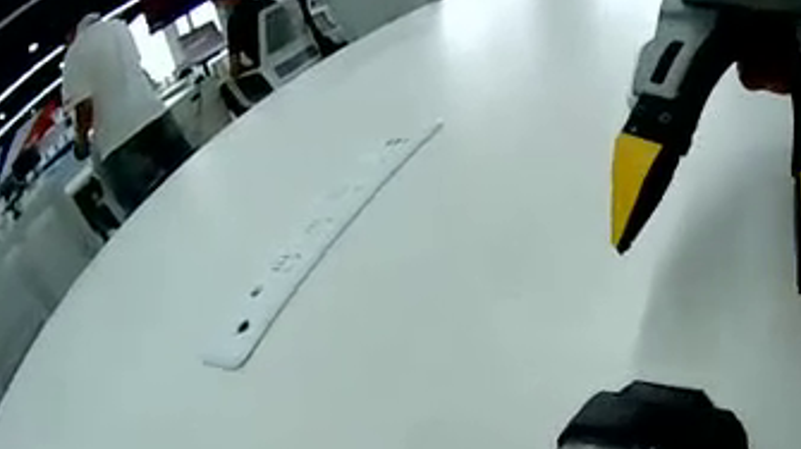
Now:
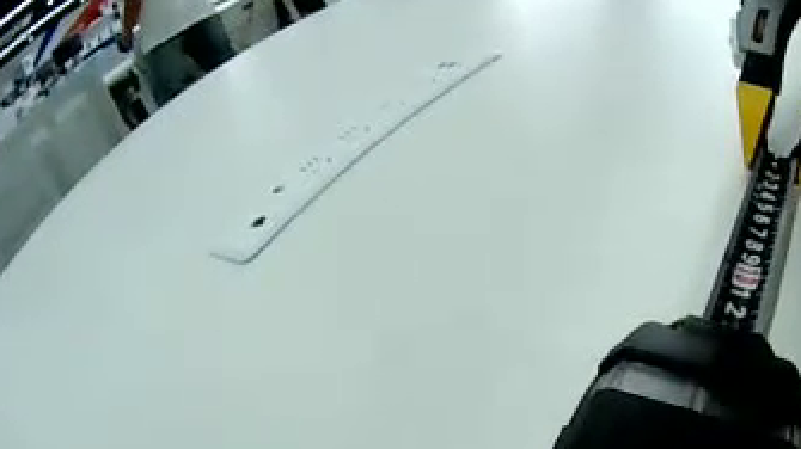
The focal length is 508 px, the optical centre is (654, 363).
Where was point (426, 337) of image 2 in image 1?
[418, 417]
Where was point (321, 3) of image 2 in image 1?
[266, 86]
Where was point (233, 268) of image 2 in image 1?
[226, 374]
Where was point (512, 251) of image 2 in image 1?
[483, 321]
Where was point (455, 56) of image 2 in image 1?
[401, 129]
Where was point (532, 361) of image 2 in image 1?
[516, 424]
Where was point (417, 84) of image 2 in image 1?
[369, 165]
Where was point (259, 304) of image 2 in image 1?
[259, 407]
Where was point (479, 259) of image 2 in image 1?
[454, 333]
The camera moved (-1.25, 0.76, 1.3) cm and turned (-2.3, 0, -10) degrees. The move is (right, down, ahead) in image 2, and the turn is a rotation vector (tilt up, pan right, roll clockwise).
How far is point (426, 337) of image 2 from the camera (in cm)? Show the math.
Same point in image 1: (418, 417)
Lens distortion: too large to triangulate
Depth by eye: about 19.2 cm
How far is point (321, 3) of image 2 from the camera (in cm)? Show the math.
Same point in image 1: (266, 86)
Lens distortion: too large to triangulate
Depth by eye: about 190.3 cm
